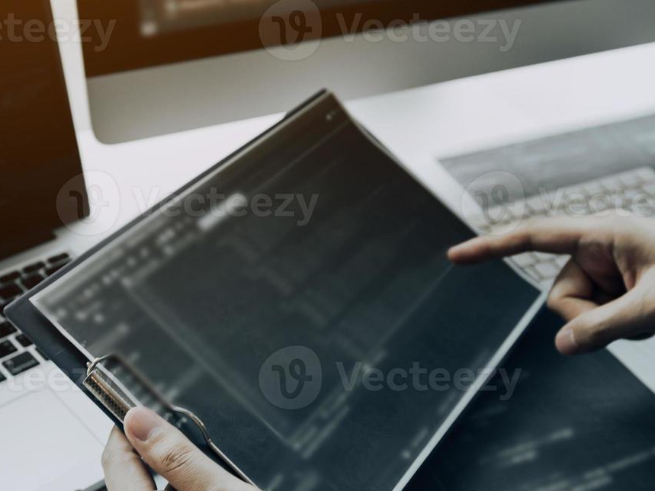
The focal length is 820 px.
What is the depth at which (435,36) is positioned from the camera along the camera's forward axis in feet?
2.55

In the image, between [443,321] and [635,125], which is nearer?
[443,321]

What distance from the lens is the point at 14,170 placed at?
68 cm

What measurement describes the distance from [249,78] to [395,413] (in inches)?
13.2

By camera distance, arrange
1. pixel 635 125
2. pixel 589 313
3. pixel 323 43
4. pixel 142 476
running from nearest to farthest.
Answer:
pixel 142 476 < pixel 589 313 < pixel 323 43 < pixel 635 125

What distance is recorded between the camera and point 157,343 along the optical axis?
1.61ft

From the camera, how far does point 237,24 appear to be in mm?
696

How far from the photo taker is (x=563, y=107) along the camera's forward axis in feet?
3.09

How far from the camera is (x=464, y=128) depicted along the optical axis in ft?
2.96

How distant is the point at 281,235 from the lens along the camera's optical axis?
0.58 meters

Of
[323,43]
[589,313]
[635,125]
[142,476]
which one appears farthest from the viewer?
[635,125]

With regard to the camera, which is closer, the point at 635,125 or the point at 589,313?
the point at 589,313

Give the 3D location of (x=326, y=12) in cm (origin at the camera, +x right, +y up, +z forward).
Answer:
(0, 21, 72)

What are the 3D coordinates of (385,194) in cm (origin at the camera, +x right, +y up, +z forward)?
(5, 4, 64)

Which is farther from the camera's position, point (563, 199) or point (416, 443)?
point (563, 199)

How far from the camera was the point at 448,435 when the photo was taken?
1.81 ft

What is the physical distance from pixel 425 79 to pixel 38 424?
0.48 metres

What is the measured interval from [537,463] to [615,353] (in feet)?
0.43

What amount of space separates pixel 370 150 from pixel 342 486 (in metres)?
0.28

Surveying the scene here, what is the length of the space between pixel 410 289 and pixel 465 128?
0.35 m

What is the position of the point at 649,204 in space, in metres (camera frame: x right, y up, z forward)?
(0.30, 0.04, 0.76)

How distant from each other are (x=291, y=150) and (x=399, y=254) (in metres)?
0.11

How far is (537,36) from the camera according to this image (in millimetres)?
816
